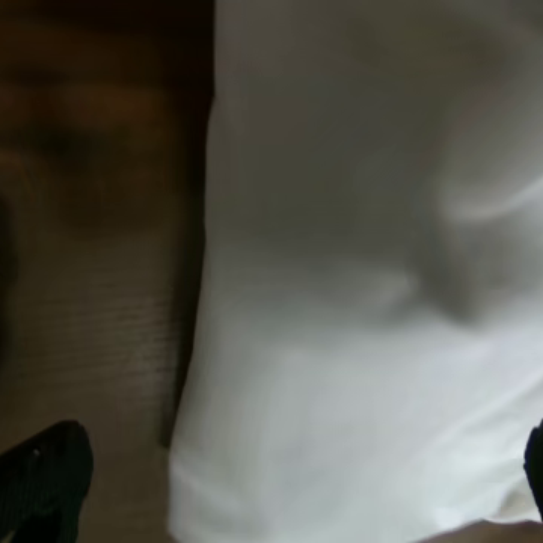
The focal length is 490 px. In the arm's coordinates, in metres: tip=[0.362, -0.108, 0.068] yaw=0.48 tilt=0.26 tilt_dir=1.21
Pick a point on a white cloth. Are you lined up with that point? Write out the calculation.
White cloth: pixel (500, 183)
Where the gripper would land: (267, 318)
Error right in the image ≈ 0.079 m
Error up in the image ≈ 0.043 m
Image right, in the arm's axes = (cos(yaw), sin(yaw)) = (cos(0.48), sin(0.48)) = (0.887, 0.462)
Image up, in the arm's axes = (-sin(yaw), cos(yaw)) = (-0.462, 0.887)
Move = error right × image right + error up × image up = 0.079 × (0.887, 0.462) + 0.043 × (-0.462, 0.887) = (0.050, 0.075) m
Goal = tip + move = (0.362, -0.108) + (0.050, 0.075) = (0.412, -0.033) m
Distance to move = √(0.050² + 0.075²) = 0.090 m
Lined up (within 0.02 m)? 0.090 ≥ 0.02, so no
